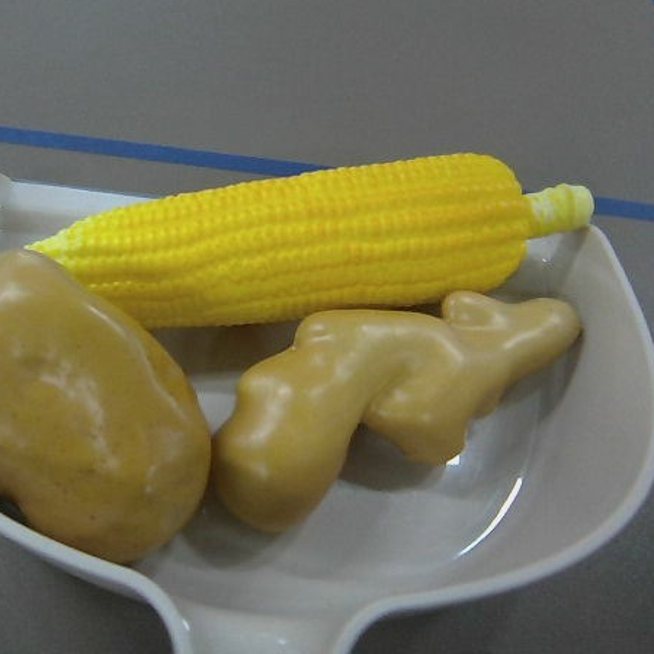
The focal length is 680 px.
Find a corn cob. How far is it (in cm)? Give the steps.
Position in the image: (400, 233)
Edges: (304, 175), (320, 308)
Apparent size = sqrt((320 - 304)^2 + (308 - 175)^2) = 134 px
Physical size ≈ 4.4 cm
Depth = focal length * physical size / apparent size = 680 * 4.4 / 134 = 22.3 cm
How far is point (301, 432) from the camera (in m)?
0.191
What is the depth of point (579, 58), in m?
0.354
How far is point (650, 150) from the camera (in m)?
0.316
